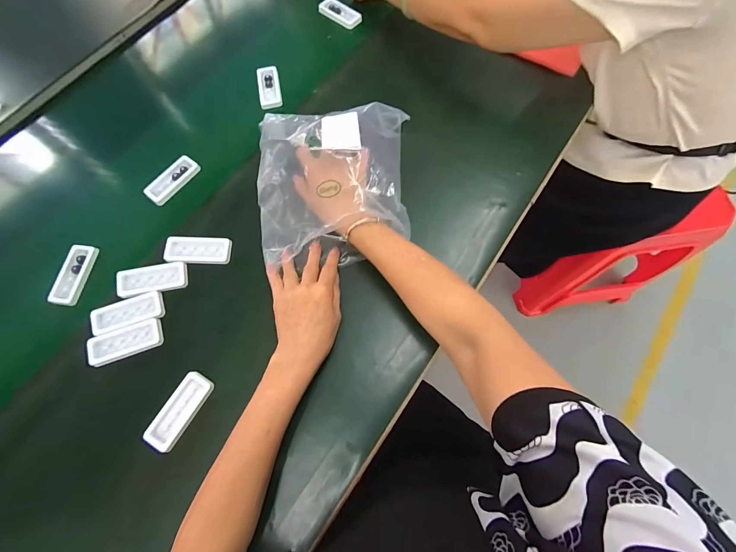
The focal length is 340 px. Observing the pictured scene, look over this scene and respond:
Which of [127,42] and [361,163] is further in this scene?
[127,42]

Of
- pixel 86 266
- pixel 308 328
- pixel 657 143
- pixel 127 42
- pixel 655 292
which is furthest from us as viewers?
pixel 655 292

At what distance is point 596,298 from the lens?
1.210 metres

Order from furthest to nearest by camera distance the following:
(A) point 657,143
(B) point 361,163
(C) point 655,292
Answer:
(C) point 655,292 → (A) point 657,143 → (B) point 361,163

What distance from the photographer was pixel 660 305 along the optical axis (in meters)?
1.158

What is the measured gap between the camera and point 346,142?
0.436 m

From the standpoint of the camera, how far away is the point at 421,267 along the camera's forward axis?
1.277ft

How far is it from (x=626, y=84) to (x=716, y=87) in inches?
4.03

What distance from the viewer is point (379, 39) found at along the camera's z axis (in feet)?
2.195

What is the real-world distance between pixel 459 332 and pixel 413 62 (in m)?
0.544

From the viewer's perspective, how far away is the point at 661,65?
1.517ft

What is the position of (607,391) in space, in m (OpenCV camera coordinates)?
(0.822, 0.399, 1.169)

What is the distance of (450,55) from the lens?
2.082 feet

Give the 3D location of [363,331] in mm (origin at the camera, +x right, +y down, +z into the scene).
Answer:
(-6, 71, 431)

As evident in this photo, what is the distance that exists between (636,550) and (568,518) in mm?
34

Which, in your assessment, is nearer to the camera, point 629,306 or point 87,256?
point 87,256

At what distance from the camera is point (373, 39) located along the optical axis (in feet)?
2.190

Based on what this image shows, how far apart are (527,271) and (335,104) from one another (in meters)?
0.745

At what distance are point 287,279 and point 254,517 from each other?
10.04 inches

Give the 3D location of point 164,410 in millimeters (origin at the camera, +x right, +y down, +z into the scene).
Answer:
(-244, 162, 408)

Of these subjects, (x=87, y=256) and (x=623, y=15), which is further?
(x=87, y=256)

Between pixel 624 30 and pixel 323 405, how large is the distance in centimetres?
58.4

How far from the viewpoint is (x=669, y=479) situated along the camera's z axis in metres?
0.191
